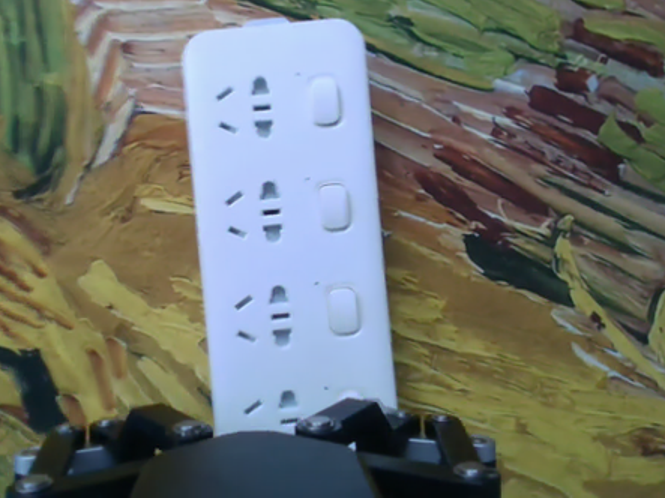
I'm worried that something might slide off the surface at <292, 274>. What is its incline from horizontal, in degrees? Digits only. 0
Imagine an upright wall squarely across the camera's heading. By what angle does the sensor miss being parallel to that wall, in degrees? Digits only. 83
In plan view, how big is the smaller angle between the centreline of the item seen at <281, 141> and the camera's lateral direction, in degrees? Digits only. 85
